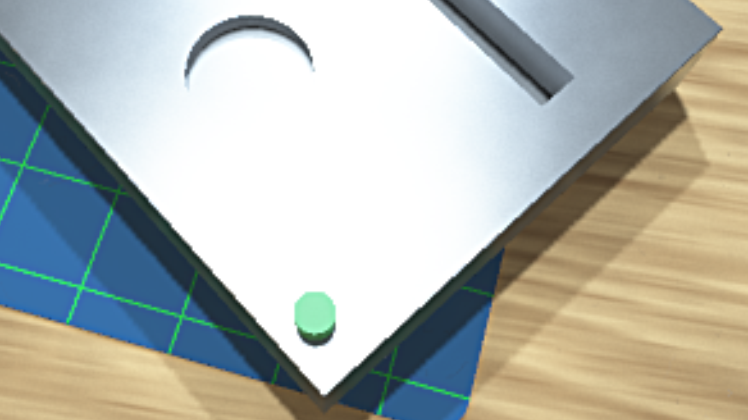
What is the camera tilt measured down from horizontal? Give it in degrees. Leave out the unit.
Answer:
71
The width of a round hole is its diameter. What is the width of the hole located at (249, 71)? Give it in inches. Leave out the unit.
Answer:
1.7
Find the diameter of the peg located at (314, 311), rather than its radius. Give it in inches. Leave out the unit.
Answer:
0.5
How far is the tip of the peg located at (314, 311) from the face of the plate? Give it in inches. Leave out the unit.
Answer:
0.4
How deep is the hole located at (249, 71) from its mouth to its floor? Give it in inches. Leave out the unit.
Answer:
0.3
